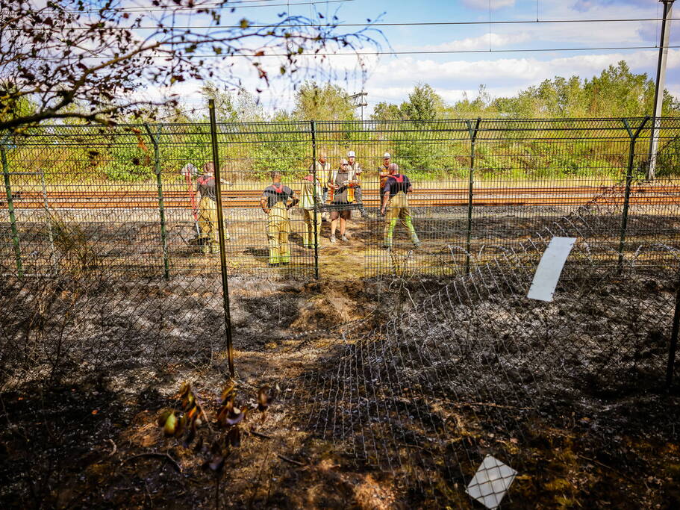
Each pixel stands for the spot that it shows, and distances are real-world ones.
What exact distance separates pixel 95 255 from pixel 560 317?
724 cm

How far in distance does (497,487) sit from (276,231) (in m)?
6.79

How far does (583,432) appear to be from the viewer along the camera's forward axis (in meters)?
4.17

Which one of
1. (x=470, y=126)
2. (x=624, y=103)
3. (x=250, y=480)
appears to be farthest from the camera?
(x=624, y=103)

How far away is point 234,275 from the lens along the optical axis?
933 cm

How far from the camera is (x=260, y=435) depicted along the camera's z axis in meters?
4.16

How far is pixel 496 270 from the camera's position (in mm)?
9258

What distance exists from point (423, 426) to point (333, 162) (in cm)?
770

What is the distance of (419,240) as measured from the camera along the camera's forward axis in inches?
424

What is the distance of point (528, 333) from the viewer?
6.25 m

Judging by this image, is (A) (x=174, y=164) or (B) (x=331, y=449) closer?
(B) (x=331, y=449)

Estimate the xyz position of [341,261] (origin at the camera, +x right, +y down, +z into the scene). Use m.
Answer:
(0.03, 0.14, 10.34)

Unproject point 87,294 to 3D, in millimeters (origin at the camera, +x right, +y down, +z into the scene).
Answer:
(-4149, 650, 8274)

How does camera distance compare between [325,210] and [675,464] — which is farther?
[325,210]

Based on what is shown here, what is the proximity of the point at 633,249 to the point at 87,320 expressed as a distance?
32.9ft

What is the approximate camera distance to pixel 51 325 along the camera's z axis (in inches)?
270

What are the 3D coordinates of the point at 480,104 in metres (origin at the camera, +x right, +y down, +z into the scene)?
(12.18, -13.09, 43.65)

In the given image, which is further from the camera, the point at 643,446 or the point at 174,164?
the point at 174,164

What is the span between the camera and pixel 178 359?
5.87 meters

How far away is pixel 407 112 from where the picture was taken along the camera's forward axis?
1321 inches

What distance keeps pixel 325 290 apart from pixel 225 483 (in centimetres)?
508

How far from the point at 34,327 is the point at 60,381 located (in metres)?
2.04

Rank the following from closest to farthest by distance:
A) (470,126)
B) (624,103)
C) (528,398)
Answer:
(528,398) < (470,126) < (624,103)
